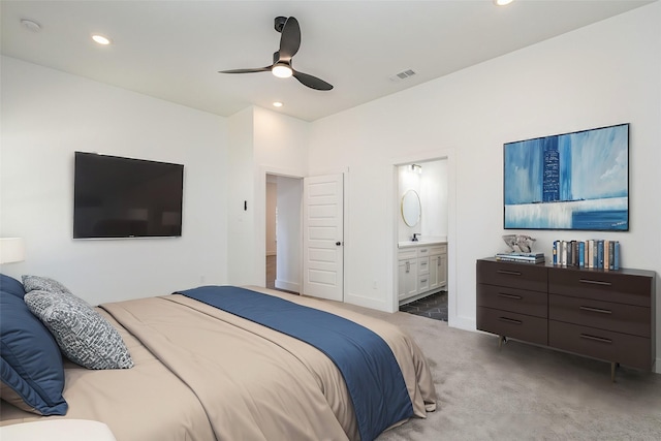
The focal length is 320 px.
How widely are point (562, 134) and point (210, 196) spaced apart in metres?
4.54

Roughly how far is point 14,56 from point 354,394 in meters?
4.65

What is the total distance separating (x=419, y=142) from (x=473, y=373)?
8.86 ft

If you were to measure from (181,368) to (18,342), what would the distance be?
1.76 feet

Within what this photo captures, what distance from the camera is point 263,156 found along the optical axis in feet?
15.5

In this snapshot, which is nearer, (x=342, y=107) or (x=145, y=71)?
(x=145, y=71)

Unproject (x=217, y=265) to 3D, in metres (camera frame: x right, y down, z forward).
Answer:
(-1.79, 0.72, 5.00)

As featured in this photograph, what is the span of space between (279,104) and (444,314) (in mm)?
3731

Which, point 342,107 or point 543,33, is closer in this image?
point 543,33

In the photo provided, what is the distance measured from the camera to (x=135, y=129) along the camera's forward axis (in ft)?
13.8

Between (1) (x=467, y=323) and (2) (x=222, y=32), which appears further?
(1) (x=467, y=323)

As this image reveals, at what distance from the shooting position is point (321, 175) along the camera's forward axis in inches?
204

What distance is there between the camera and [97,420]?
1.01m

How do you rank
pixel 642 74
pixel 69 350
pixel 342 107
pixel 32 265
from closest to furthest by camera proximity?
1. pixel 69 350
2. pixel 642 74
3. pixel 32 265
4. pixel 342 107

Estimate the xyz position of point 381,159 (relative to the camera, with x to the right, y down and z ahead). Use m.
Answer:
(0.72, -0.86, 4.45)

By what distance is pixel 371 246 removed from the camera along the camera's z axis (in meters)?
4.56

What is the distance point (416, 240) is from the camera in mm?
5746

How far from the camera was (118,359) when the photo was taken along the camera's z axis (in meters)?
1.35

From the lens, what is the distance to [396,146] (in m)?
4.29

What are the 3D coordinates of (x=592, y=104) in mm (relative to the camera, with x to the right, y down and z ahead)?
(2336, -1032, 2816)

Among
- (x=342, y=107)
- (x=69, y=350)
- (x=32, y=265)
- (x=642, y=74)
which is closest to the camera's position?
(x=69, y=350)

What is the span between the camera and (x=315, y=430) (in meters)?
1.34

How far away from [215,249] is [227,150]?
1.61m
